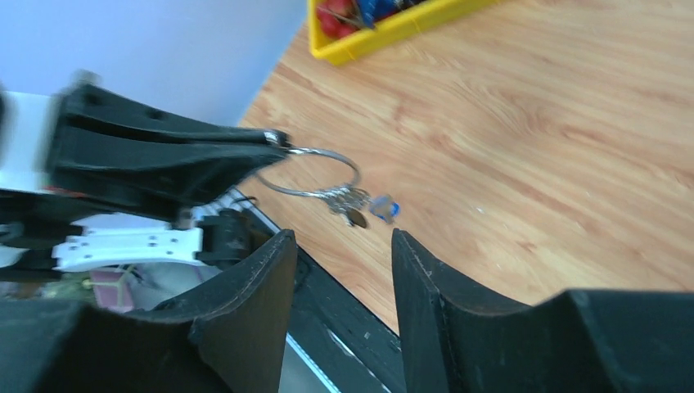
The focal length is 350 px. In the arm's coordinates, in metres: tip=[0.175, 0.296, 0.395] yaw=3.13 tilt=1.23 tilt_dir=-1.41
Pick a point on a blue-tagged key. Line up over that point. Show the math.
Blue-tagged key: pixel (384, 208)
Going straight down, the gripper lands at: (469, 285)
Error right in the image ~ -0.114 m
Error up in the image ~ 0.121 m
Image right, in the arm's axes = (cos(yaw), sin(yaw)) = (cos(3.13), sin(3.13)) = (-1.000, 0.012)
Image up, in the arm's axes = (-sin(yaw), cos(yaw)) = (-0.012, -1.000)
Move = error right * image right + error up * image up = -0.114 * (-1.000, 0.012) + 0.121 * (-0.012, -1.000) = (0.113, -0.122) m
New position = tip + move = (0.175, 0.296) + (0.113, -0.122) = (0.288, 0.174) m
Length of the move = sqrt(0.113**2 + (-0.122)**2) = 0.166 m
Lined up before the move (within 0.02 m)? 0.166 >= 0.02, so no
